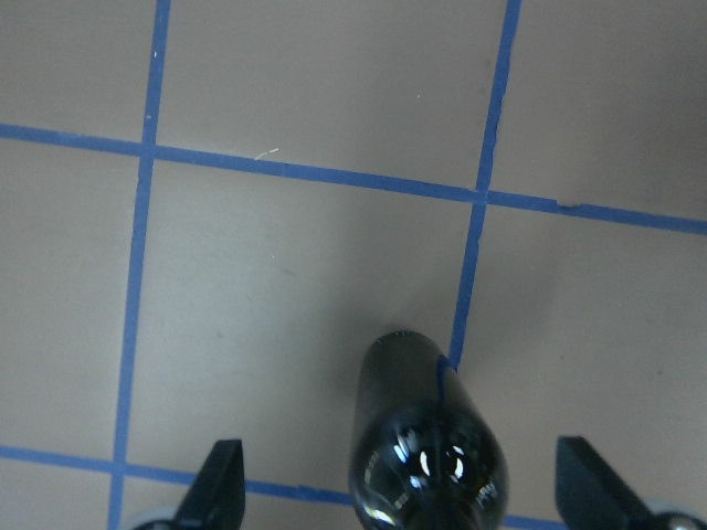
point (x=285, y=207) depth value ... 0.37 m
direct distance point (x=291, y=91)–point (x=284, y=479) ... 0.29 m
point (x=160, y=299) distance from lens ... 0.38 m
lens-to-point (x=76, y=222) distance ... 0.37 m
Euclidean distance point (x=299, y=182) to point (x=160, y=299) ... 0.13 m
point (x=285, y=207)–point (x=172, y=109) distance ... 0.10 m
